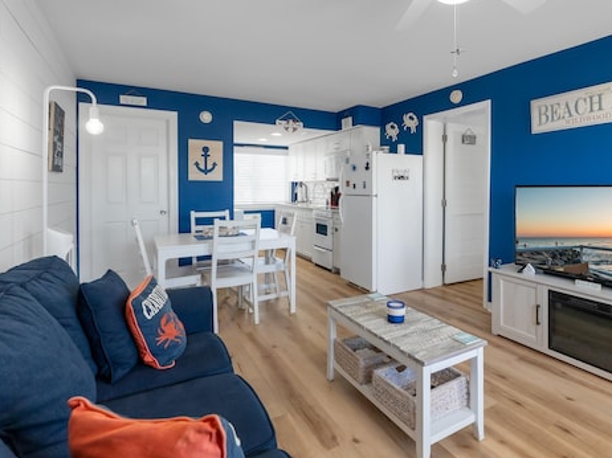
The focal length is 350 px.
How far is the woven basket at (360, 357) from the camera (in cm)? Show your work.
Endpoints: (335, 338), (375, 369)
Real span ~ 30.7 cm
Apparent span = sqrt((375 - 335)**2 + (369 - 338)**2) = 51 px
Distance = focal length * real span / apparent span = 350 * 30.7 / 51 = 210.7 cm
